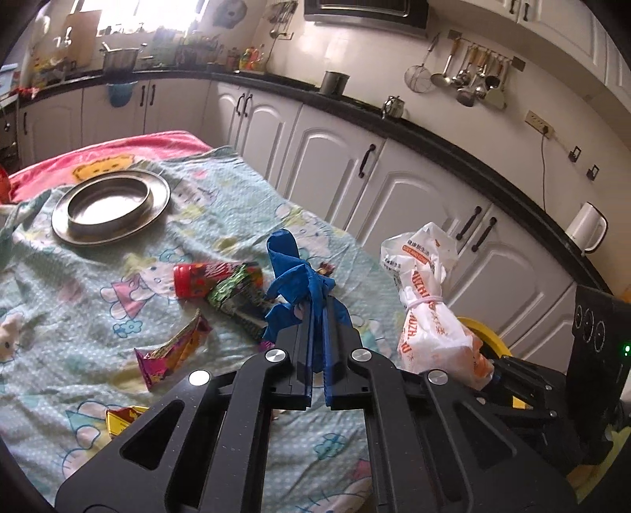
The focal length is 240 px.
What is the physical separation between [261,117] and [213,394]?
1196 mm

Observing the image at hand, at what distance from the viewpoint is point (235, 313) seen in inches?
7.90

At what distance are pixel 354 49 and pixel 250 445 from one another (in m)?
1.683

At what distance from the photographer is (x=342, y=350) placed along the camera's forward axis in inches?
3.39

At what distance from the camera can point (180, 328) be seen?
18.5 cm

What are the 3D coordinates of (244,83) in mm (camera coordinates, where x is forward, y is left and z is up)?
(991, 362, 862)

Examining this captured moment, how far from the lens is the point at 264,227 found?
34.2 centimetres

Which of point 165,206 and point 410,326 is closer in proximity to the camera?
point 410,326

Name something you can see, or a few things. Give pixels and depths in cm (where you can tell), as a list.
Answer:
- green packet (237, 300): 20.5 cm
- cartoon-print cloth (79, 316)
- pink-and-gold wrapper (170, 351): 14.5 cm
- red tube (197, 276): 20.8 cm
- crumpled blue glove (294, 276): 13.3 cm
- steel plate (111, 205): 25.5 cm

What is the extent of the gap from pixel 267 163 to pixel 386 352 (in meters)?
1.043

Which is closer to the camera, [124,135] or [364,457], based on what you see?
[364,457]

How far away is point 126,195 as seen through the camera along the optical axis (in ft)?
0.921

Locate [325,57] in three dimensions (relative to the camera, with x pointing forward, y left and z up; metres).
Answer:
(1.232, -0.070, 1.288)

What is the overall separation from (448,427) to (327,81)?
1372 millimetres

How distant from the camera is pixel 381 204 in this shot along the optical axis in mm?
803

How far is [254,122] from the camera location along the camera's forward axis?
105.6 centimetres

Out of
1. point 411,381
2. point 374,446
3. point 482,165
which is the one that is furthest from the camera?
point 482,165

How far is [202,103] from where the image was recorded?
1.226 metres
